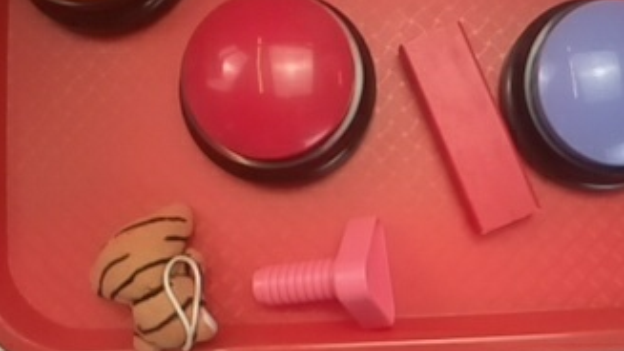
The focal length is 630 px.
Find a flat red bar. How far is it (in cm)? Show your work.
Position in the image: (468, 130)
Edge pixels: (427, 33), (510, 223)
Size in pixels = sqrt((510 - 427)^2 + (223 - 33)^2) = 207 px
Real size: about 9.1 cm
Distance = focal length * real size / size in pixels = 630 * 9.1 / 207 = 27.7 cm
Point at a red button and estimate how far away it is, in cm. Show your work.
Position in the image: (270, 77)
Edge pixels: (180, 84), (365, 84)
Size in pixels = 365 - 180 = 185 px
Real size: about 7.7 cm
Distance = focal length * real size / size in pixels = 630 * 7.7 / 185 = 26.2 cm
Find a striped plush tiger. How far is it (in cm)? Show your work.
Position in the image: (155, 279)
Edge pixels: (135, 223), (168, 350)
Size in pixels = sqrt((168 - 135)^2 + (350 - 223)^2) = 131 px
Real size: about 5.4 cm
Distance = focal length * real size / size in pixels = 630 * 5.4 / 131 = 26.0 cm
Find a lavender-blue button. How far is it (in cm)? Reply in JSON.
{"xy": [613, 84], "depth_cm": 25.9}
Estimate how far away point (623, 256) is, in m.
0.291
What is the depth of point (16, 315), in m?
0.269
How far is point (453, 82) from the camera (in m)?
0.276
